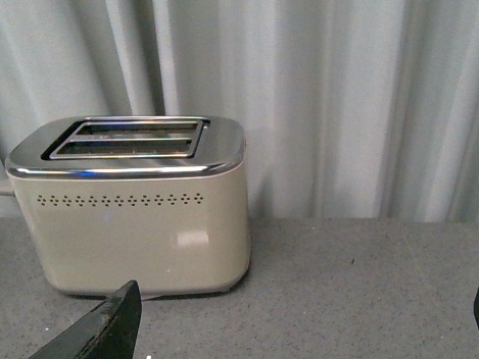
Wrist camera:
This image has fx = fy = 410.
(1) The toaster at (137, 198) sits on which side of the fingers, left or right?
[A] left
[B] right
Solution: A
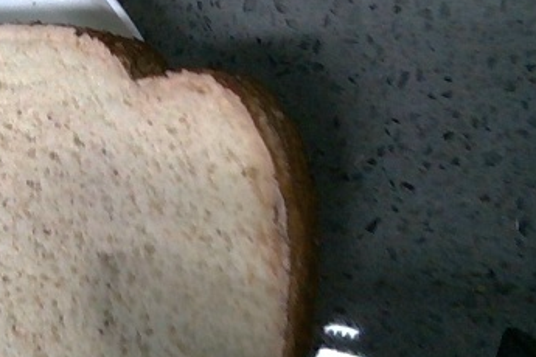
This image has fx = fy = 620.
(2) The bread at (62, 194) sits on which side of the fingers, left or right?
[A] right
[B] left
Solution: B
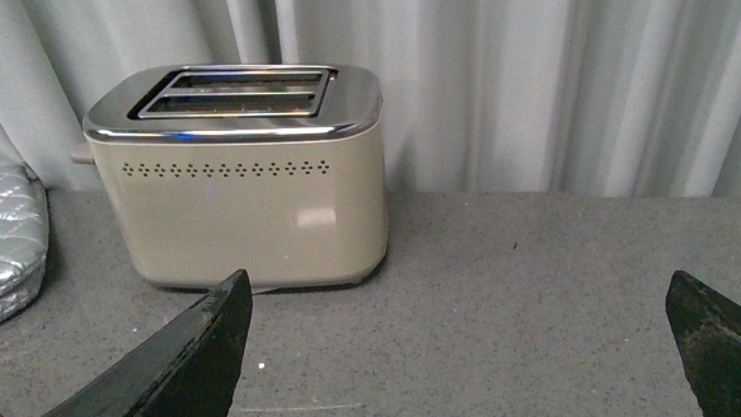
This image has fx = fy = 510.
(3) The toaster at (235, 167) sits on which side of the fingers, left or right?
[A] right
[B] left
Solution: B
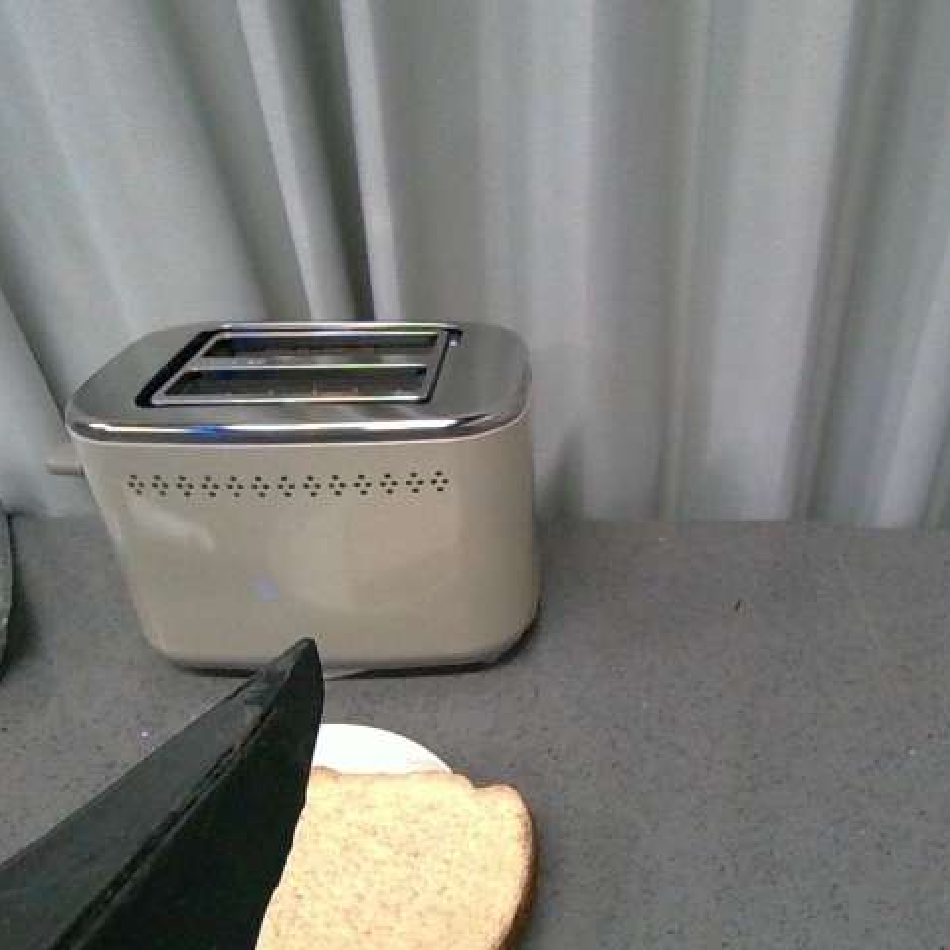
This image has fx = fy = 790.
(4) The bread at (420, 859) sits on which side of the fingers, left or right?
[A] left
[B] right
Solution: A
